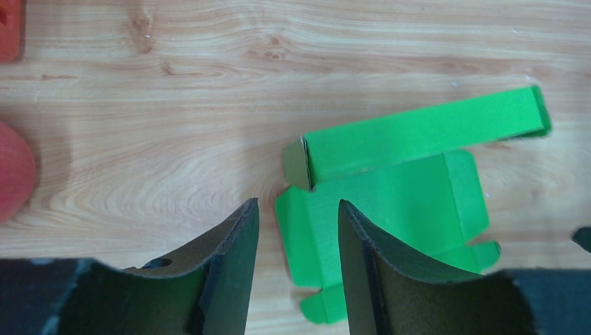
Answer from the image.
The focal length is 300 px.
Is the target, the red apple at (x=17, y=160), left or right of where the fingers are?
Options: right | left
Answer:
left
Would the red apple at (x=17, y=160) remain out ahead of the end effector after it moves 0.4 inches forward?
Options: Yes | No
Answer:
Yes
